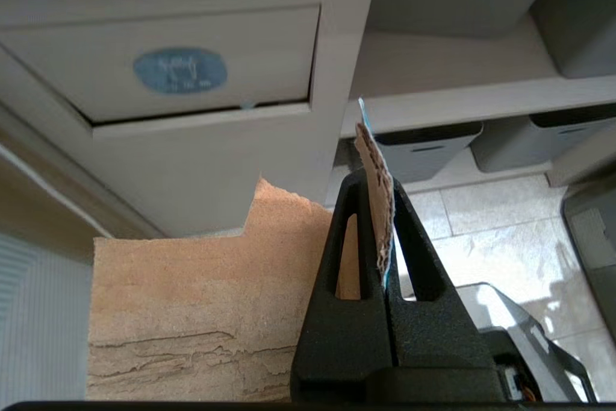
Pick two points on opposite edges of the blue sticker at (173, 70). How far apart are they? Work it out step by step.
Physical span ≈ 10.0 cm
Endpoints: (134, 70), (226, 70)
Span in the image = 226 - 134 = 92 px
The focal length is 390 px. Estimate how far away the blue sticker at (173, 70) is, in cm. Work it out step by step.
Depth = focal length · physical span / span in the image = 390 · 10.0 / 92 = 42.4 cm
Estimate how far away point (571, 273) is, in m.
1.139
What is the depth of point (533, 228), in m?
1.170
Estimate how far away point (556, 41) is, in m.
0.787
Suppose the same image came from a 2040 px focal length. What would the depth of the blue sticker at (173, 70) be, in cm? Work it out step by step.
Depth = focal length · physical span / span in the image = 2040 · 10.0 / 92 = 221.7 cm
